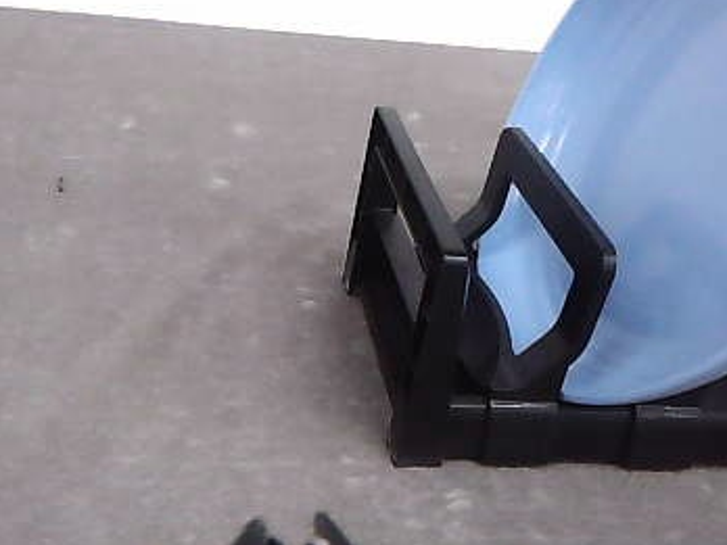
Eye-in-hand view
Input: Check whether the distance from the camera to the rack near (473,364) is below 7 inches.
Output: no
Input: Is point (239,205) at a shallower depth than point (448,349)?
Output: no
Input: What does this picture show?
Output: A blue plate stands upright in a black rack on a grayish-brown surface, with the dark tips of a gripper at the bottom edge.
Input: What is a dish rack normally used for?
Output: Holding dishes upright to dry or store
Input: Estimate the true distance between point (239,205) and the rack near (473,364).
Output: 7.0 inches
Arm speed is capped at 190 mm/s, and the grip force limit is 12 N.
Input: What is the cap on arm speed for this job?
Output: The arm speed is capped at 190 mm/s.
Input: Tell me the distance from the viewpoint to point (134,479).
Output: 11.3 inches
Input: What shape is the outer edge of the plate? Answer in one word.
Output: Round
